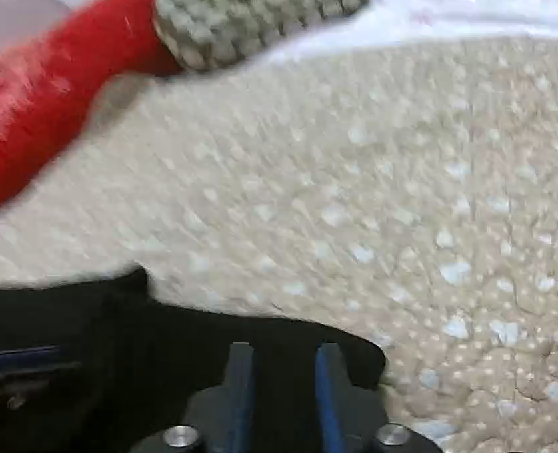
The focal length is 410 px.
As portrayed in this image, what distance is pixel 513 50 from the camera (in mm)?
392

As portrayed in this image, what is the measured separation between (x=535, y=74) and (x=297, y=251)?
0.985ft

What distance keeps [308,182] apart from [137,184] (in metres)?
0.205

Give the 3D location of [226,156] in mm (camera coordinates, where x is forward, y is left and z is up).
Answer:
(395, 51, 68)

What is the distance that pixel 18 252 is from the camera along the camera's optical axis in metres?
0.411

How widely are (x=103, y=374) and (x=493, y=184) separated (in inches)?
10.31

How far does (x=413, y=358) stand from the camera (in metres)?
0.181

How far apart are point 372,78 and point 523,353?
1.180ft

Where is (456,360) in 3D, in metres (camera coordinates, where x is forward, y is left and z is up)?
(0.171, -0.082, -0.061)

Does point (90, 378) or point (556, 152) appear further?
point (556, 152)

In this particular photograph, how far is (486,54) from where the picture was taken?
401 mm

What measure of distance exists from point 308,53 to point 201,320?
0.513 meters

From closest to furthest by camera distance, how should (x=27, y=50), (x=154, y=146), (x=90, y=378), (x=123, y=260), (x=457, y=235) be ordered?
(x=90, y=378) → (x=457, y=235) → (x=123, y=260) → (x=154, y=146) → (x=27, y=50)

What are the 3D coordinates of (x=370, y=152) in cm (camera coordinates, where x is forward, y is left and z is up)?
(32.7, -7.4, 6.1)

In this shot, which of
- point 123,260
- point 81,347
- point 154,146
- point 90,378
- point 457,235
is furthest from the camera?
point 154,146

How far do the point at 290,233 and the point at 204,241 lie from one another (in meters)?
0.069

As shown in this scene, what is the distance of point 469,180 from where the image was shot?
0.863ft

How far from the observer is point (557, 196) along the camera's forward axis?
0.222 meters

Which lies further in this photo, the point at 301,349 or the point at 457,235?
the point at 457,235

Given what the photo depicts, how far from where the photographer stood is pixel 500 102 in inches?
12.60

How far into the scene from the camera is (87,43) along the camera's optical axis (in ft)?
2.090

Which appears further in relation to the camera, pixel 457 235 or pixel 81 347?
pixel 457 235

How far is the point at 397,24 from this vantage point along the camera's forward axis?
622mm
